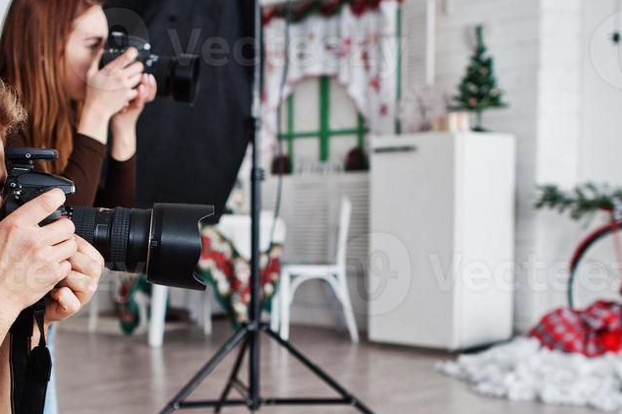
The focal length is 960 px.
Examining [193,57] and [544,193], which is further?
[544,193]

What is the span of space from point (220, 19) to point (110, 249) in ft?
5.35

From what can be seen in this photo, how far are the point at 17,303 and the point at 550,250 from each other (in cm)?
400

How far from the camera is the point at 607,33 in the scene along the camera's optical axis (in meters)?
4.64

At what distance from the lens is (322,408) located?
304 cm

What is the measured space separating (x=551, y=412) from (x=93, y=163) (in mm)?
1999

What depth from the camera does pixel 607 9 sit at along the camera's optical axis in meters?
4.65

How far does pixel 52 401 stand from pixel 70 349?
276cm

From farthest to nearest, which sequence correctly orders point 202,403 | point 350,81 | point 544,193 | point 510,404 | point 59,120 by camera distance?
1. point 350,81
2. point 544,193
3. point 510,404
4. point 202,403
5. point 59,120

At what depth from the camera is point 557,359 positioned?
3.65 m

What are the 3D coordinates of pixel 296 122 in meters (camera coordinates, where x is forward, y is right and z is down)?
(5.56, -0.09, -0.47)

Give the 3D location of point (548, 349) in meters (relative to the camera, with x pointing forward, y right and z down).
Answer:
(3.88, 0.92, 0.56)

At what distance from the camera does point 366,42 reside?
17.2ft

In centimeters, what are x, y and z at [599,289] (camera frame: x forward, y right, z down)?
(446, 126, 38)

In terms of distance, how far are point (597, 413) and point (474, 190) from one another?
1.45 meters

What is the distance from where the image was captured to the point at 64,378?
350 centimetres

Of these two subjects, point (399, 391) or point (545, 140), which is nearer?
point (399, 391)

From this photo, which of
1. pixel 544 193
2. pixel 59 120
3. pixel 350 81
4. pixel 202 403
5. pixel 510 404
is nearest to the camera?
pixel 59 120

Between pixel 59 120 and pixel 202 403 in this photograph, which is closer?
pixel 59 120

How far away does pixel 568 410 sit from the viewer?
3.12 meters

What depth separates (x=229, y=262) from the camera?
4.32 metres

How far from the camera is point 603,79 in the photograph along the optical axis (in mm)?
4667

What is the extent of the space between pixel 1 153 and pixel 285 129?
4.66m
